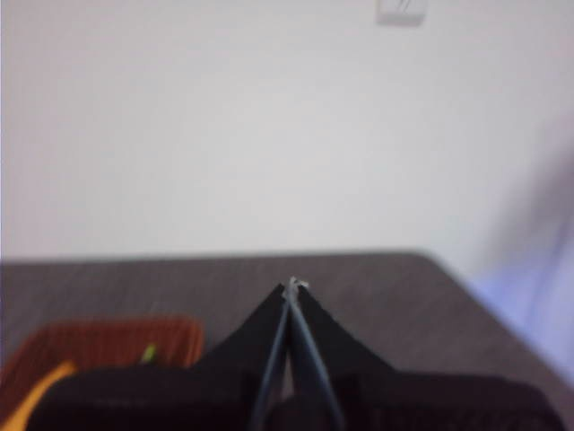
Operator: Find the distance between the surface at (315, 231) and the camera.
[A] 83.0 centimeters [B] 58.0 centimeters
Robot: [A] 83.0 centimeters
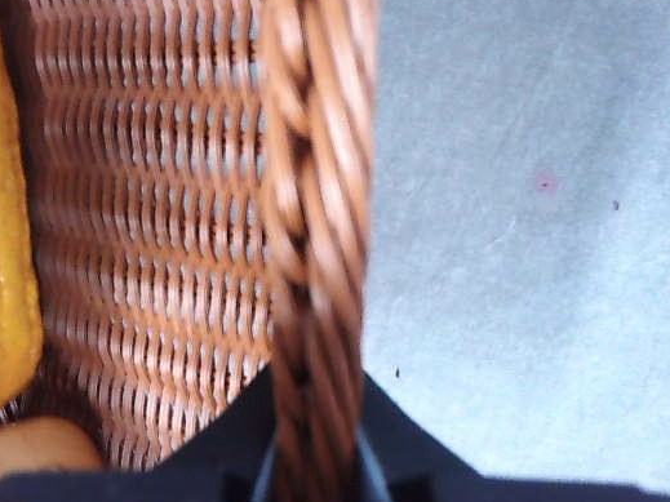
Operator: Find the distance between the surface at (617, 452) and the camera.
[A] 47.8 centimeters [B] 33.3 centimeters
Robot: [B] 33.3 centimeters
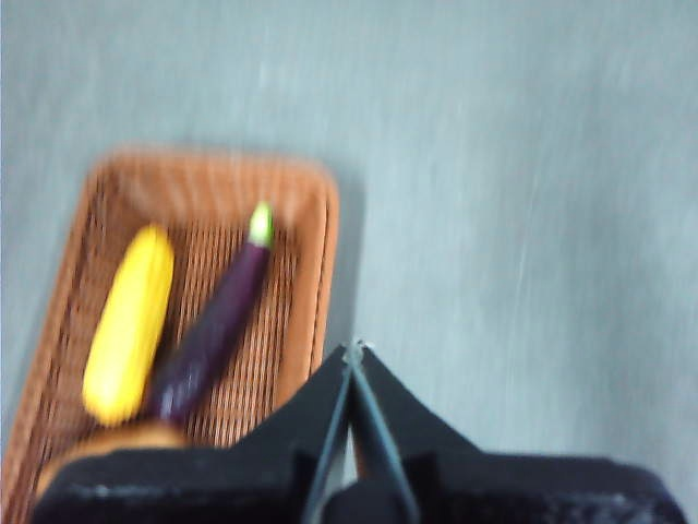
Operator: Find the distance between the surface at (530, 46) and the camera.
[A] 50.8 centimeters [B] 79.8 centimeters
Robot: [A] 50.8 centimeters
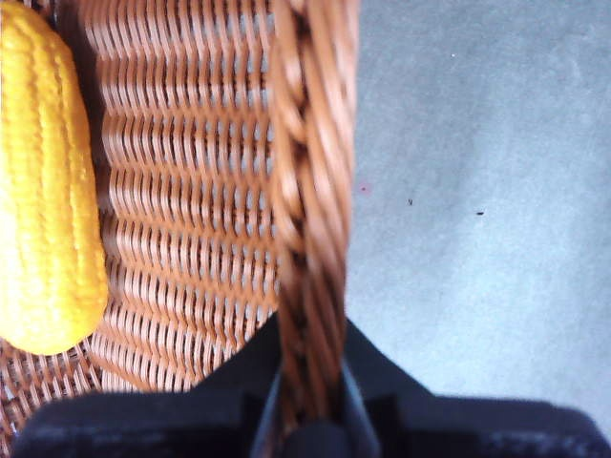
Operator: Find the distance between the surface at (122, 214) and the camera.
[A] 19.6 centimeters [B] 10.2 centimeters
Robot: [A] 19.6 centimeters
